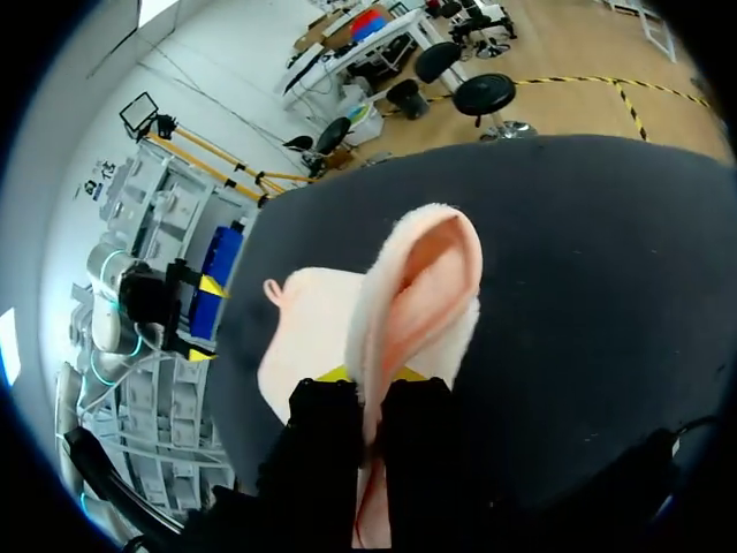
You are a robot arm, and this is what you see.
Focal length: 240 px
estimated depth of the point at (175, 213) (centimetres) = 120
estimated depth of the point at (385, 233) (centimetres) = 28
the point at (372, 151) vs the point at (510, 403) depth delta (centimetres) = 159
